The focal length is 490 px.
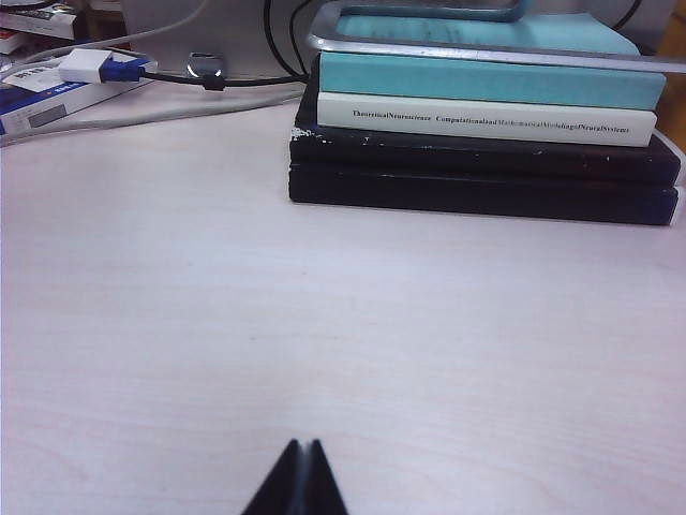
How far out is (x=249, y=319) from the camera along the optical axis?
282mm

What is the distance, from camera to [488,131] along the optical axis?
37.4 centimetres

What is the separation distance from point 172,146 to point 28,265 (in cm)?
17.9

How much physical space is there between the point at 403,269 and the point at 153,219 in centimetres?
18.5

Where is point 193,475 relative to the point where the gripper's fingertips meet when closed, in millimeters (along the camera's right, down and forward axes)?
(-57, 56, 112)

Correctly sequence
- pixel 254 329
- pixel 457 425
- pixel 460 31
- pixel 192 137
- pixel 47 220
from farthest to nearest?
1. pixel 192 137
2. pixel 460 31
3. pixel 47 220
4. pixel 254 329
5. pixel 457 425

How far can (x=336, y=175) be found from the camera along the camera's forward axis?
0.368 metres

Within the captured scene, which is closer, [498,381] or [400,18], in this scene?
[498,381]

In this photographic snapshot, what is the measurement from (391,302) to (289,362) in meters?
0.075

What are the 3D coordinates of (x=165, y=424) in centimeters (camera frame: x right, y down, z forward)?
(-8.5, 7.8, 22.7)

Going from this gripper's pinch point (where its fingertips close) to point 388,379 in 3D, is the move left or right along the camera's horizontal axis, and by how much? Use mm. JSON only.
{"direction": "right", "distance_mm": 29}

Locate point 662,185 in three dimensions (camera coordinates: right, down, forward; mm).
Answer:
(234, -53, 365)

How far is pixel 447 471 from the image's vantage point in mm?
214

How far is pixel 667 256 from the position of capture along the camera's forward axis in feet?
1.135

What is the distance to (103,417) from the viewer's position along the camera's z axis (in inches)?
8.97

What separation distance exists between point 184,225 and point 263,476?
0.201 m

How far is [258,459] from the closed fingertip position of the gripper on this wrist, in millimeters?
134

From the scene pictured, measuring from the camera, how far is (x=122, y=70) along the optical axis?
0.512 metres

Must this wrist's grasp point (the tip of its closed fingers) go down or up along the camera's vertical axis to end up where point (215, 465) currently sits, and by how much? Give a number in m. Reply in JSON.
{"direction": "down", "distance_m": 0.053}

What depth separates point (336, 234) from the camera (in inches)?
13.84

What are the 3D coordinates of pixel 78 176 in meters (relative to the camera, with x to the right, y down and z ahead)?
(-0.220, -0.065, 0.399)

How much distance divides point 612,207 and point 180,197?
0.331 meters

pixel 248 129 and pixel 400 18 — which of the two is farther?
pixel 248 129

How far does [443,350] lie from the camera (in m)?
0.269

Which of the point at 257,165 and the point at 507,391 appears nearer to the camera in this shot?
the point at 507,391

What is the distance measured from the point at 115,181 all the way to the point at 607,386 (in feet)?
1.229

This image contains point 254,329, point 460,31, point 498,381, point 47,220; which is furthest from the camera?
point 460,31
